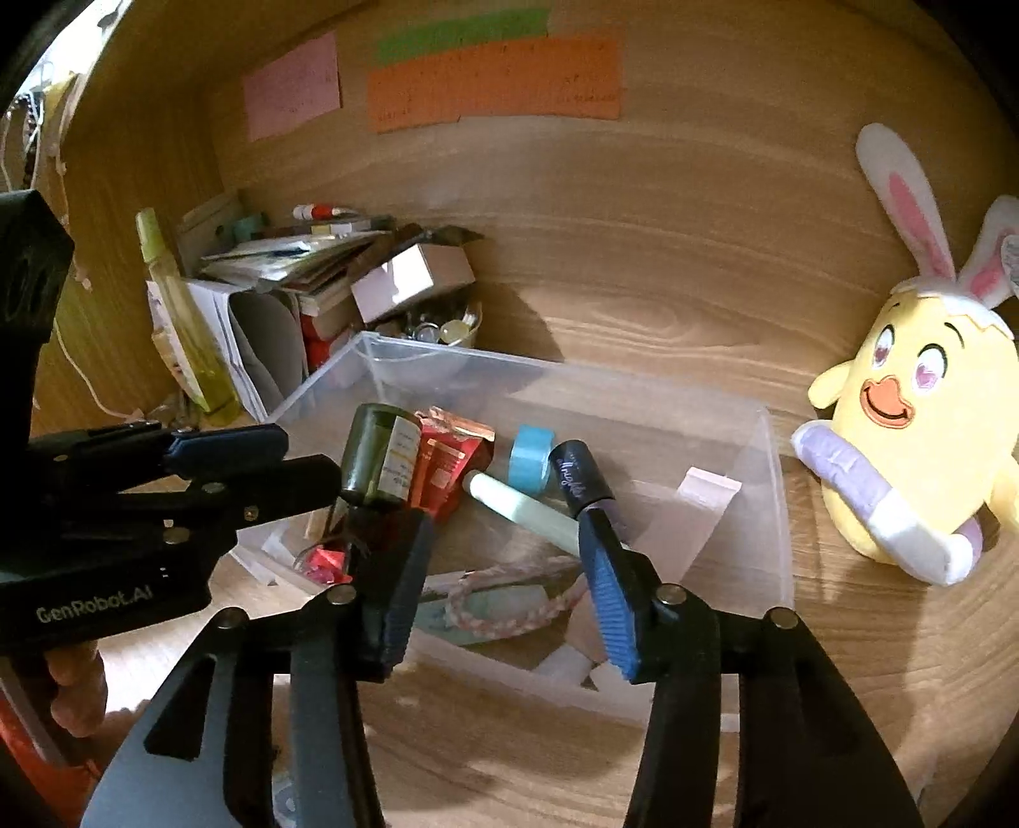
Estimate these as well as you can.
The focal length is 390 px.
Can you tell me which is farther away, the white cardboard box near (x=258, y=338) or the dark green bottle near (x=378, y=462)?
Of the pair the white cardboard box near (x=258, y=338) and the dark green bottle near (x=378, y=462), the one farther out is the white cardboard box.

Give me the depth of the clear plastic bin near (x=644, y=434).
The clear plastic bin near (x=644, y=434) is at a depth of 22.2 centimeters.

